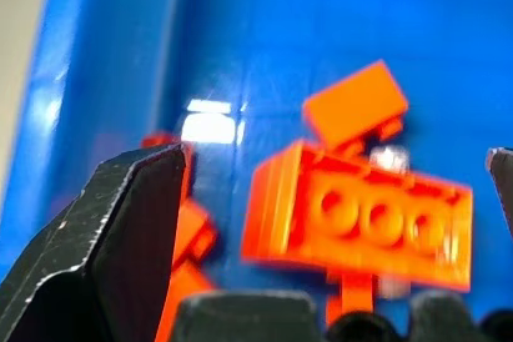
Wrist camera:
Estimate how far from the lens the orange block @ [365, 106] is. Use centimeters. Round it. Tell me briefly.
The distance from the camera to the orange block @ [365, 106] is 15 cm.
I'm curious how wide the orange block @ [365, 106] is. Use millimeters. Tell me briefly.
For the orange block @ [365, 106], the width is 19 mm.
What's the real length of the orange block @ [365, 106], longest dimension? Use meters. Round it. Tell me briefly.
The estimated length of the orange block @ [365, 106] is 0.03 m.
